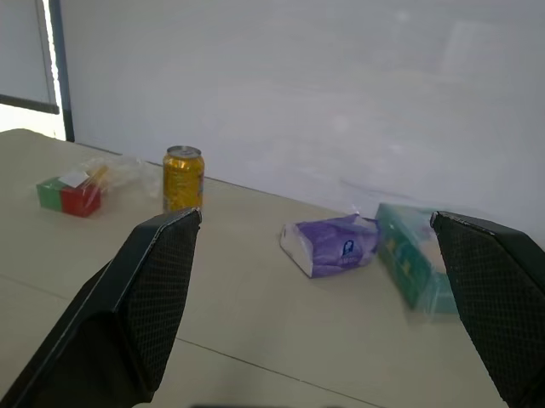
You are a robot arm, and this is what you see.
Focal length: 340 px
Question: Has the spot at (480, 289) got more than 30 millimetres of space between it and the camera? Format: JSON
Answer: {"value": true}

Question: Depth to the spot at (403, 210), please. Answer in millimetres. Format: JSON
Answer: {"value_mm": 527}

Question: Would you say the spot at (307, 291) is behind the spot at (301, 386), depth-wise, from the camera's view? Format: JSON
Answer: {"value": true}

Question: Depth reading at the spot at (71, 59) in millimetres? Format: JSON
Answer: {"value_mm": 860}

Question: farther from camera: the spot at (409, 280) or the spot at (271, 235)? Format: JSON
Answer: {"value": "spot at (271, 235)"}

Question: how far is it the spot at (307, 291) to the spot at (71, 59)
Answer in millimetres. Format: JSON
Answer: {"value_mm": 860}

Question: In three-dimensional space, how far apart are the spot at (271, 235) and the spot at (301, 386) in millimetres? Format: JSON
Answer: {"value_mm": 256}

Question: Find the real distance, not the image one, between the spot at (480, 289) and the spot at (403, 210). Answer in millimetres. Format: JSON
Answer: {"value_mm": 477}

